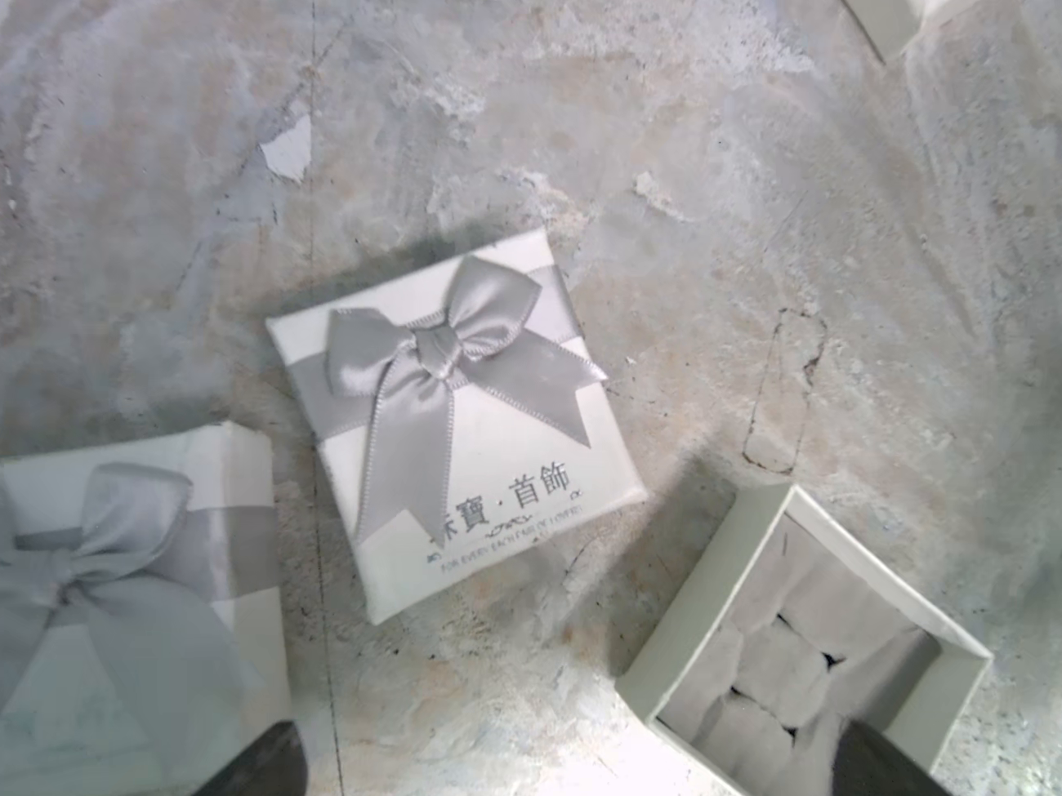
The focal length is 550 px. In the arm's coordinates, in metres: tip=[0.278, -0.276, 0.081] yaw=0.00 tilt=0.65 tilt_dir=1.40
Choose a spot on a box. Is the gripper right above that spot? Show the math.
Box: pixel (527, 482)
Going straight down, the gripper lands at: (540, 648)
Gap right in the picture: about -0.006 m
Gap up in the picture: about 0.044 m
Picture right, in the arm's axes = (cos(yaw), sin(yaw)) = (cos(0.00), sin(0.00)) = (1.000, 0.000)
Picture up, in the arm's axes = (-sin(yaw), cos(yaw)) = (0.000, 1.000)
Move = gap right * picture right + gap up * picture up = -0.006 * (1.000, 0.000) + 0.044 * (0.000, 1.000) = (-0.006, 0.044) m
New position = tip + move = (0.278, -0.276) + (-0.006, 0.044) = (0.272, -0.232) m
Distance to move = sqrt((-0.006)^2 + 0.044^2) = 0.044 m
Lined up (within 0.02 m)? 0.044 >= 0.02, so no
